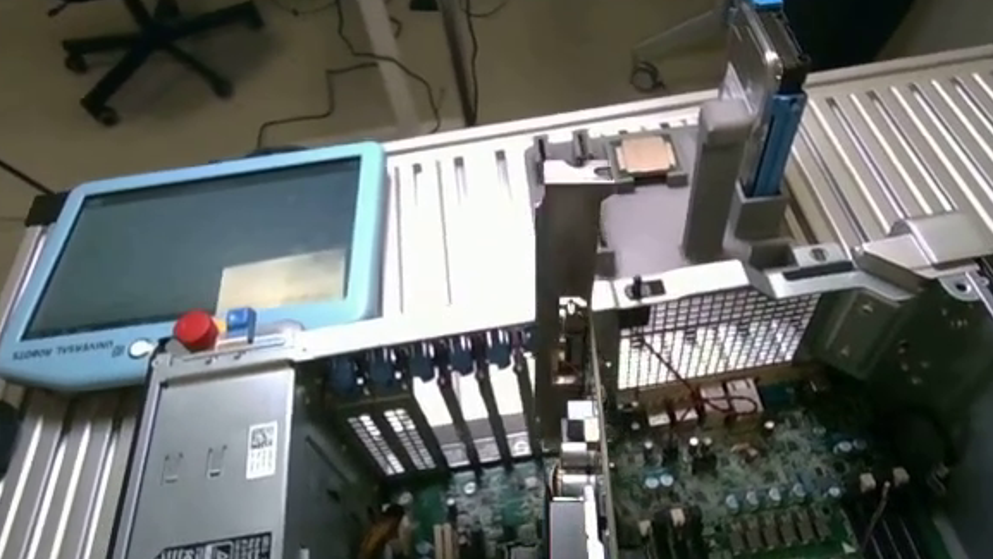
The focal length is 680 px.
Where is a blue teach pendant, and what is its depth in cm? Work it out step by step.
Position in the image: (200, 260)
Edges: (19, 297), (381, 241)
Size in the image = sqrt((381 - 19)^2 + (297 - 241)^2) = 366 px
Actual size: about 30.5 cm
Depth = focal length * actual size / size in the image = 680 * 30.5 / 366 = 56.7 cm
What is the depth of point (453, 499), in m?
0.43
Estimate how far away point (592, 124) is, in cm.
66.2
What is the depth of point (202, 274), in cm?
54.8
